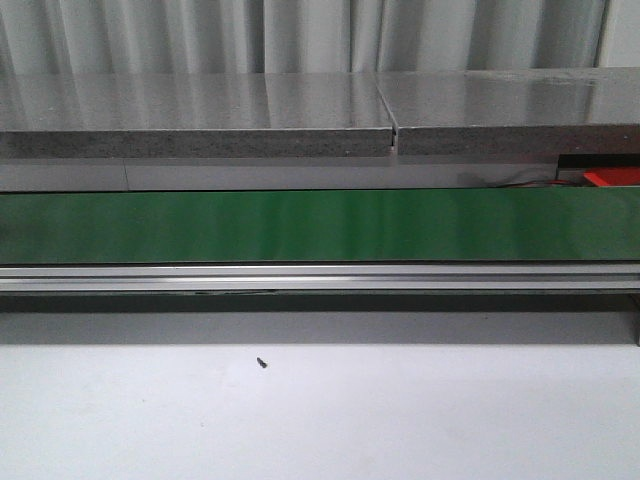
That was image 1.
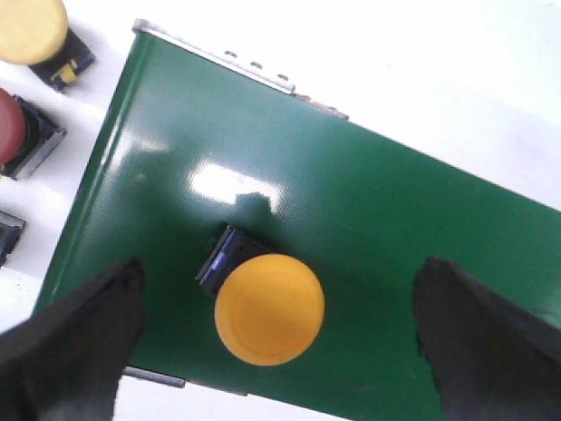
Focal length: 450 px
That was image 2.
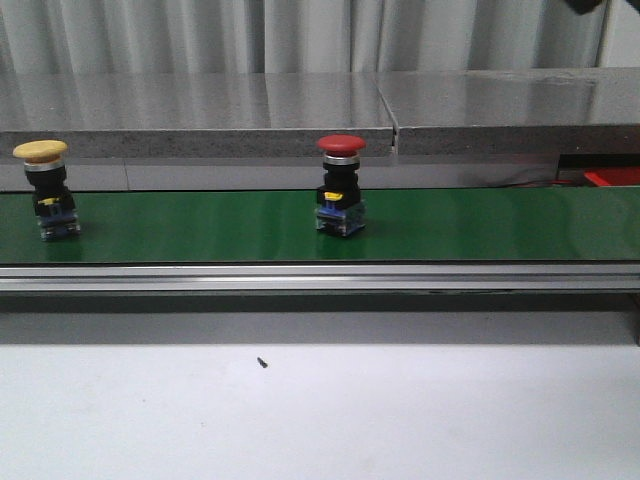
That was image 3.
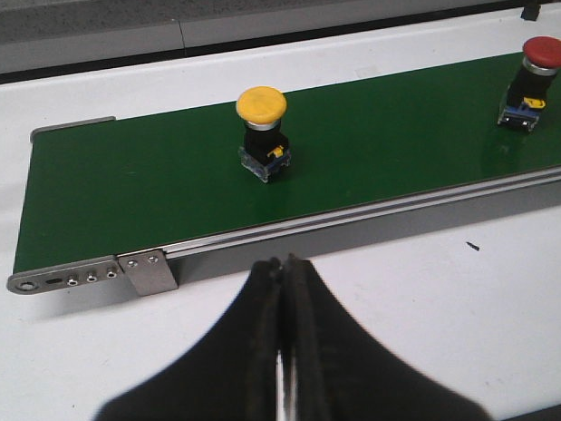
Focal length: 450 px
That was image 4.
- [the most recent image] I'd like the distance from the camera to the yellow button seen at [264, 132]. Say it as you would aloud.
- Thirteen inches.
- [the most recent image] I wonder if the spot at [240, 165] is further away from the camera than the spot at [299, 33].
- No.
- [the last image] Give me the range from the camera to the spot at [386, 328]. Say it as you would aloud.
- Fifteen inches.
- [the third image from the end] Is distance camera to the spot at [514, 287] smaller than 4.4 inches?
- No.
